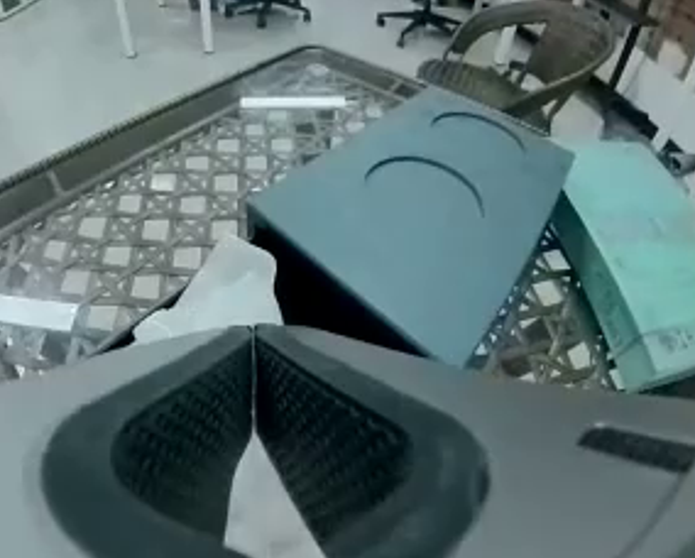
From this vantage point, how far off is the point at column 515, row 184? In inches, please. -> Approximately 10.5 in.
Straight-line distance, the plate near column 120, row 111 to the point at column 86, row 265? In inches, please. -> The camera can't see the plate from here.
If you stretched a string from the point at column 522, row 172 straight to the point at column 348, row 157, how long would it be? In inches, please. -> It's about 5.3 in.
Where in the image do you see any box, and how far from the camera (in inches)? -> column 321, row 287, 8.4 in
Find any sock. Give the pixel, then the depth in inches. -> I can't find the sock in this picture.
